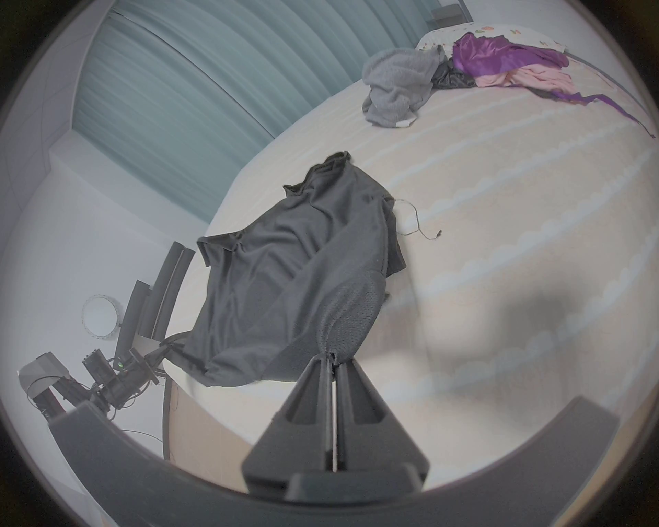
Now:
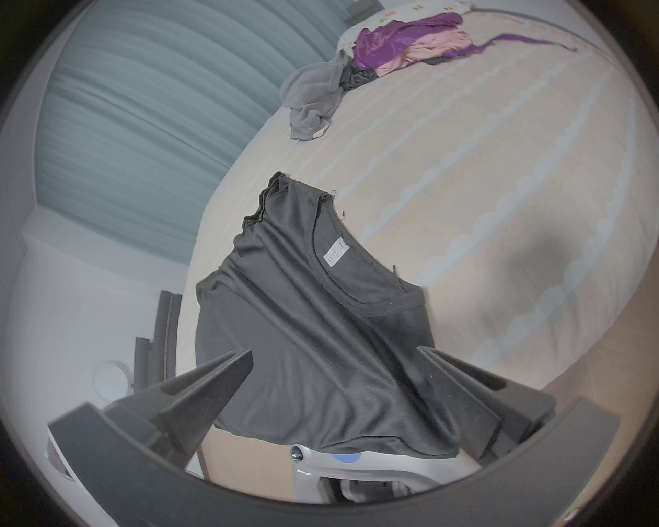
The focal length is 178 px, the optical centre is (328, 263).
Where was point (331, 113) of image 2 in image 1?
[418, 106]
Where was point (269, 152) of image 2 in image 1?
[329, 129]
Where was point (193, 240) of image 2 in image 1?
[219, 200]
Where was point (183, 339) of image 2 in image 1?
[183, 300]
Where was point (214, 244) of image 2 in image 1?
[242, 212]
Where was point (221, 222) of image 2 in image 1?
[256, 190]
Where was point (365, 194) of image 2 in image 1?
[471, 217]
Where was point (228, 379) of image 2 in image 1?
on the gripper
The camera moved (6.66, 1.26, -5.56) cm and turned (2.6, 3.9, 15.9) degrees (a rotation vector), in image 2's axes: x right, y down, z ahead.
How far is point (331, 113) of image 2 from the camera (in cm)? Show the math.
Match in image 1: (418, 106)
Lens distortion: too large to triangulate
Estimated depth: about 34.2 cm
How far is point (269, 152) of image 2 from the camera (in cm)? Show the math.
Match in image 1: (329, 129)
Lens distortion: too large to triangulate
Estimated depth: about 53.0 cm
